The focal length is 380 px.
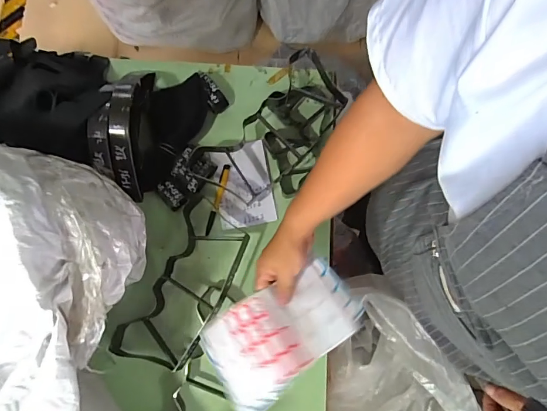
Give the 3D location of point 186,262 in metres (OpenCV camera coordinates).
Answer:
(-0.157, 0.103, 0.685)

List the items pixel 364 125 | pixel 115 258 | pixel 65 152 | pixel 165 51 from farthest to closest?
pixel 165 51 → pixel 65 152 → pixel 115 258 → pixel 364 125

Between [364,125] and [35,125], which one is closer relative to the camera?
[364,125]

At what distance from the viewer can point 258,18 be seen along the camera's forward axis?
155.5 centimetres

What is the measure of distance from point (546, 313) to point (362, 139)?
256 millimetres

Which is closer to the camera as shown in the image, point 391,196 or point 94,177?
point 94,177

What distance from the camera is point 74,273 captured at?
1.538 ft

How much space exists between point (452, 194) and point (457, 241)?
1.42 inches

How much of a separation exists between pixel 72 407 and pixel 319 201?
390mm

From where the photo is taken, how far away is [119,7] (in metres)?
1.276

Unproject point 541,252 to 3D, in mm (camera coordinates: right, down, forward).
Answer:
(149, 26, 213)

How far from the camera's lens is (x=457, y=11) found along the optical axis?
0.780 feet

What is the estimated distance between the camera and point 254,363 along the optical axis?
1.707 ft

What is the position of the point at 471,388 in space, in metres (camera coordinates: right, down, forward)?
(0.314, 0.290, 0.605)

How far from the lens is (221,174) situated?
713 millimetres

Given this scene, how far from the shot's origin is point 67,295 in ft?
1.505

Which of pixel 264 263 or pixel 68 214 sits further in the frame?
pixel 264 263

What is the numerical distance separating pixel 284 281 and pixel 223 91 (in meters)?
0.380

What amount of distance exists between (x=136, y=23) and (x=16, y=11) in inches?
23.12

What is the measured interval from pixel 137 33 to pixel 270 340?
1.258 metres

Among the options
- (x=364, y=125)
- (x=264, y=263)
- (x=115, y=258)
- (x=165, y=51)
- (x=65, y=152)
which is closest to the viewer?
(x=364, y=125)

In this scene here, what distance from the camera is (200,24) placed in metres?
1.407

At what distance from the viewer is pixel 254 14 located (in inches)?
60.03
